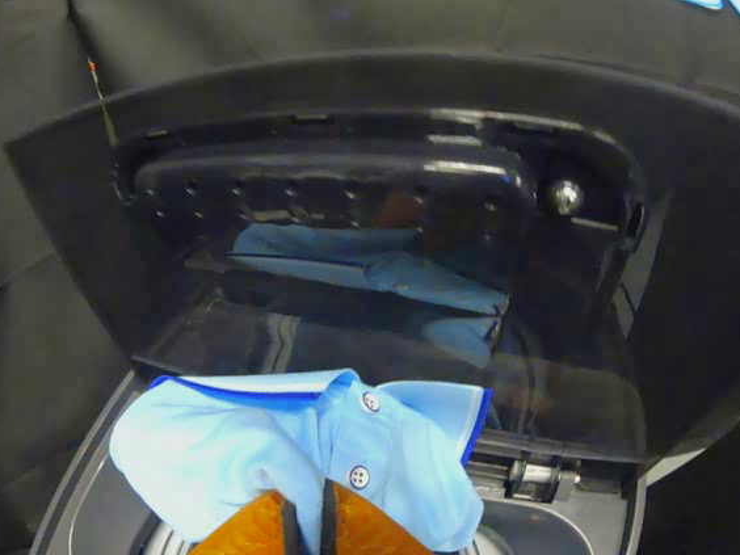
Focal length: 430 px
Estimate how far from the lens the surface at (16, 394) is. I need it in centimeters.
51.7 centimeters.
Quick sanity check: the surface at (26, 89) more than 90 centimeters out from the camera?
No.
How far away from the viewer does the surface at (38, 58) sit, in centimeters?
41.2 centimeters.
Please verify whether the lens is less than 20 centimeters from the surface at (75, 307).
No.
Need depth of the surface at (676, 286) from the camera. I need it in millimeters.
146 millimeters.
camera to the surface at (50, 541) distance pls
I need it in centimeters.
16.7 centimeters.
